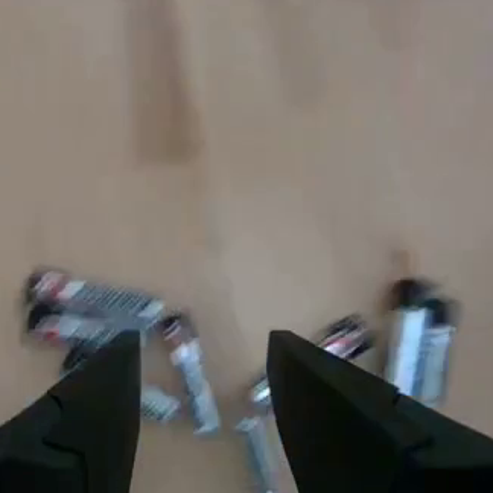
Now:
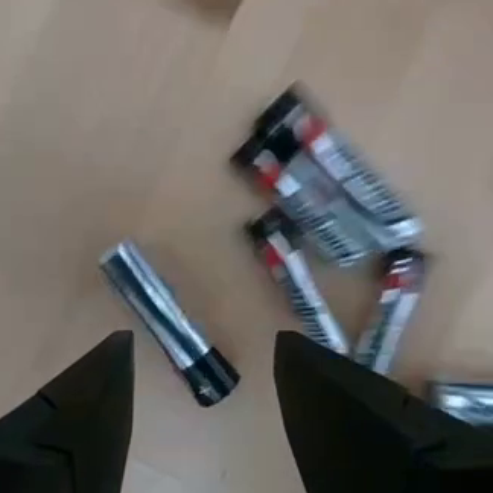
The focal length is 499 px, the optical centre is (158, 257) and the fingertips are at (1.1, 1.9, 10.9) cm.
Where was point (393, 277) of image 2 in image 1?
[170, 342]
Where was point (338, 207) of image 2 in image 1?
[109, 319]
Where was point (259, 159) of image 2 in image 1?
[41, 323]
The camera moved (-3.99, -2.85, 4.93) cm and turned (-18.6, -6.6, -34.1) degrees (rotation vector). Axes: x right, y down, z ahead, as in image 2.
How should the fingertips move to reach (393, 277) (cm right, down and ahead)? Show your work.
Match in image 1: (170, 342)
Lens distortion: small
Without the rotation = (170, 342) rotated by (18.6, 6.6, 34.1) degrees = (222, 197)
Shift in x = 222 − 393 = -171 px
Pixels from centre = 222 − 158 = 64 px
Depth = (focal length × move right − pixels from centre × move ahead) / shift = (499 × (-3.99) − 64 × 4.93) / (-171) = (-1991.01 − 315.52) / (-171) = -2306.53 / (-171) = 13.5 cm
Right of the camera = (x − centre x) × depth / focal length = (393 − 158) × 13.5 / 499 = 6.4 cm
Down from the camera = (y − centre y) × depth / focal length = (277 − 257) × 13.5 / 499 = 0.5 cm
Offset = (right, down, depth) − fingertips = (6.4, 0.5, 13.5) − (1.1, 1.9, 10.9) = (5.3, -1.4, 2.6) cm
Is that point where the fingertips would close? no
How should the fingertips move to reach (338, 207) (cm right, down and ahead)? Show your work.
Match in image 1: (109, 319)
Lens distortion: small
Without the rotation = (109, 319) rotated by (18.6, 6.6, 34.1) degrees = (184, 143)
Shift in x = 184 − 338 = -154 px
Pixels from centre = 184 − 158 = 26 px
Depth = (focal length × move right − pixels from centre × move ahead) / shift = (499 × (-3.99) − 26 × 4.93) / (-154) = (-1991.01 − 128.18) / (-154) = -2119.19 / (-154) = 13.8 cm
Right of the camera = (x − centre x) × depth / focal length = (338 − 158) × 13.8 / 499 = 5.0 cm
Down from the camera = (y − centre y) × depth / focal length = (207 − 257) × 13.8 / 499 = -1.4 cm
Offset = (right, down, depth) − fingertips = (5.0, -1.4, 13.8) − (1.1, 1.9, 10.9) = (3.9, -3.3, 2.9) cm
Is that point where the fingertips would close? no
